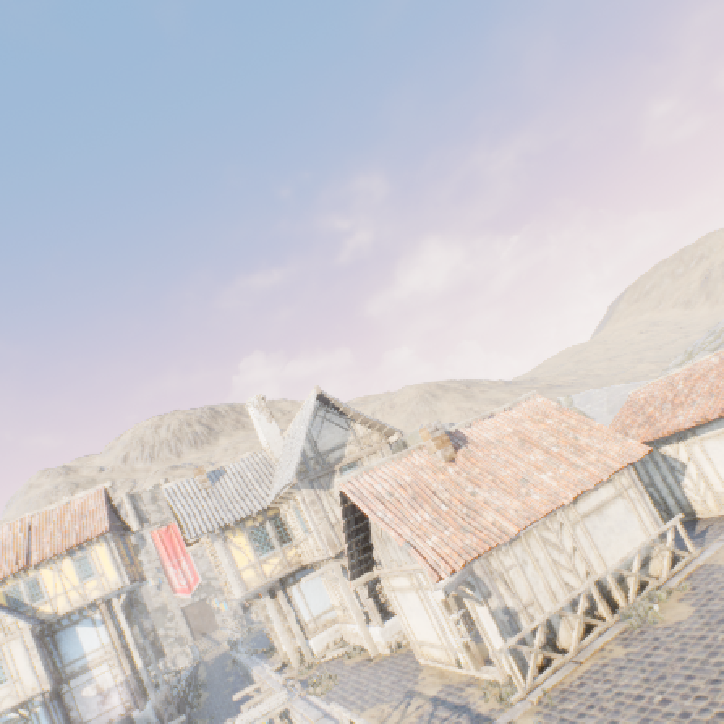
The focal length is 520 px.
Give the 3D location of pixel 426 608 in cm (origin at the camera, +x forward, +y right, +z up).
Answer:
(1363, 181, -692)

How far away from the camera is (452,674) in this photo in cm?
1301

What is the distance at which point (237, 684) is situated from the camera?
3247 centimetres

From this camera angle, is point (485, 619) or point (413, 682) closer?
point (485, 619)

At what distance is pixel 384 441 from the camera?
69.0ft

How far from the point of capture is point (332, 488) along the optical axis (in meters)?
19.4

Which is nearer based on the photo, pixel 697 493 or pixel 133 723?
pixel 697 493

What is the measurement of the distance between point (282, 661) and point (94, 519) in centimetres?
1315

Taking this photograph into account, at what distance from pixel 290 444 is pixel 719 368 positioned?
52.1ft

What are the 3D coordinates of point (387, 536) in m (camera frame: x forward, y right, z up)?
(14.22, 0.74, -5.06)

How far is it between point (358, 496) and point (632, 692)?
23.9 feet

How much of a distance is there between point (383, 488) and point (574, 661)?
19.5 feet

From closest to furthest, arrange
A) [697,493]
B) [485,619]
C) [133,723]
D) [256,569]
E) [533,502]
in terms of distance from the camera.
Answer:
[485,619], [533,502], [697,493], [256,569], [133,723]

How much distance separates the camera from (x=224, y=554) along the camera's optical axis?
21410mm

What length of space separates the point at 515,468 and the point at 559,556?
2.63 metres

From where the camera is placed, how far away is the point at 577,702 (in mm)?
8986

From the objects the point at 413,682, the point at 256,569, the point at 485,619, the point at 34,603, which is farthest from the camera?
the point at 34,603

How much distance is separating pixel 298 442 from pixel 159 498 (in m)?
54.3

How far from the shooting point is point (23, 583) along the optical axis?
1018 inches

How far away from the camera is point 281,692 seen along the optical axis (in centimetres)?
1814

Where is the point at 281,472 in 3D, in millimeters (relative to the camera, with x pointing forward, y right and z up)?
(22304, -3517, -4972)

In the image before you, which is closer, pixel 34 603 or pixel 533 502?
pixel 533 502

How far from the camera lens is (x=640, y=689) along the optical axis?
8465mm
